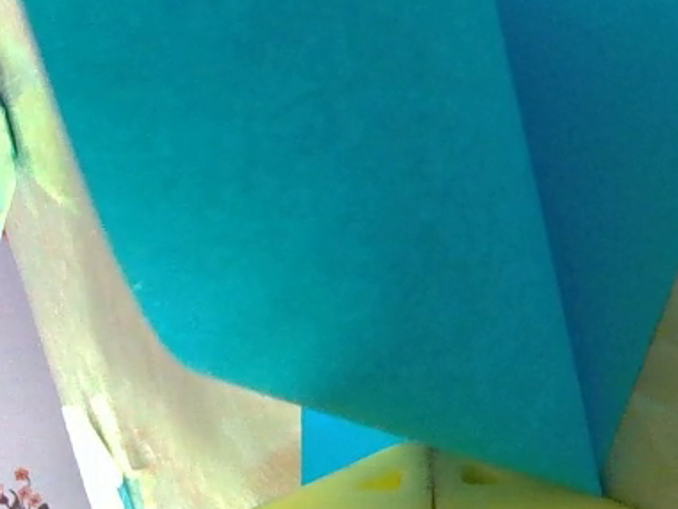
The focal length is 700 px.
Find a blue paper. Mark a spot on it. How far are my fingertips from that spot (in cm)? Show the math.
Where the fingertips would meet: pixel (432, 473), depth ~ 9.3 cm
Blue paper: pixel (282, 86), depth ~ 5.3 cm
Forward = object depth - fingertip depth = 5.3 - 9.3 = -4.0 cm
Right of the fingertips ~ -1.2 cm
Down from the fingertips ~ -4.5 cm
Total distance = sqrt(forward**2 + right**2 + down**2) = sqrt((-4.0)**2 + (-1.2)**2 + (-4.5)**2) = 6.1 cm
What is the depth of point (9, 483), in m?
0.67
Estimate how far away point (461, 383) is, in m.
0.07
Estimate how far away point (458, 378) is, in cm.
6.7
